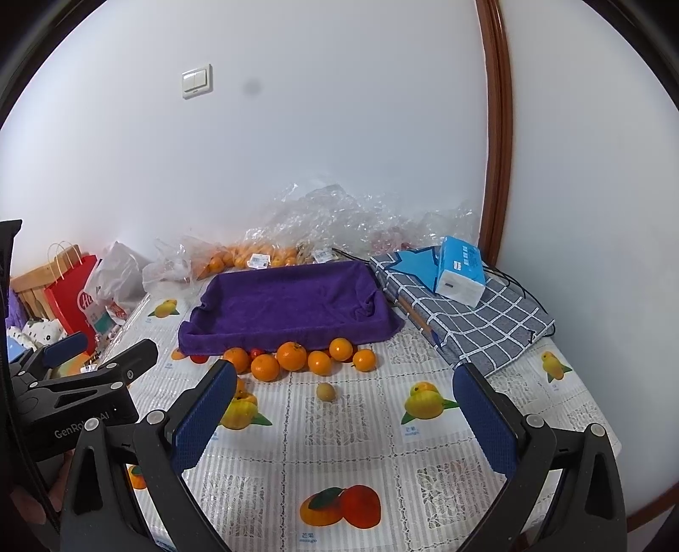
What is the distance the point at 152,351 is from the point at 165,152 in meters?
0.69

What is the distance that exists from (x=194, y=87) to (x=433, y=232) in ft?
2.51

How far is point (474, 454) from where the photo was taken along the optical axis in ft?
0.76

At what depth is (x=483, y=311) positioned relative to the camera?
44.0 centimetres

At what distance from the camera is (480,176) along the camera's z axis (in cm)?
63.1

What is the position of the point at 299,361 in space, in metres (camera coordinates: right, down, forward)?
(-0.063, 0.101, 0.350)

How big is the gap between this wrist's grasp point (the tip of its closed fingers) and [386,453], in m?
0.20

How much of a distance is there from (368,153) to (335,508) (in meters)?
0.70

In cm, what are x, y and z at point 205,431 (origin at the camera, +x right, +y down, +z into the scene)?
(-5.0, 5.1, 7.4)

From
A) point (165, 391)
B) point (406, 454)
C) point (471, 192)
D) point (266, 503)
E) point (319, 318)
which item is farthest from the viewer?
point (471, 192)

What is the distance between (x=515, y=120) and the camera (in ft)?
1.57

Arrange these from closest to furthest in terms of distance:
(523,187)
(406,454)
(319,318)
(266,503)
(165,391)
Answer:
(266,503) → (406,454) → (165,391) → (319,318) → (523,187)

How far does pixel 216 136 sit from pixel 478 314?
73.2cm

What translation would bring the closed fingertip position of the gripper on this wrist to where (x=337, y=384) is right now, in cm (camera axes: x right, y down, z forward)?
(-1.1, 9.4, 21.5)

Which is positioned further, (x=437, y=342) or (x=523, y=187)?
(x=523, y=187)

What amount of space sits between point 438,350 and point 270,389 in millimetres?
254

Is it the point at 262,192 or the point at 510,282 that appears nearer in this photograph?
the point at 510,282

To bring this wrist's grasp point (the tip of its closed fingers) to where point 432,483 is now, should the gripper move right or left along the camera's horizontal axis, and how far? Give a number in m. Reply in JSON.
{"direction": "right", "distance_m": 0.094}

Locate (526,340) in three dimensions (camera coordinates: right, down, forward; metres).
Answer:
(0.297, 0.084, 0.348)

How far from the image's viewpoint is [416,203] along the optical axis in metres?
0.67

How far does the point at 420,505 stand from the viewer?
19.3cm

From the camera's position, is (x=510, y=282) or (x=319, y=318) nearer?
(x=319, y=318)

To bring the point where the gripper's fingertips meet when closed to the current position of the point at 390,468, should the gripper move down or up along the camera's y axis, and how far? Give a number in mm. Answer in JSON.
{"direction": "down", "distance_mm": 160}

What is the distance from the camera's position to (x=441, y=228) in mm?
659

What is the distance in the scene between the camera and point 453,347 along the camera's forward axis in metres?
0.34

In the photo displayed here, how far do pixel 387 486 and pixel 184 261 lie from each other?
0.54m

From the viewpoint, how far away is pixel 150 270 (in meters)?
0.44
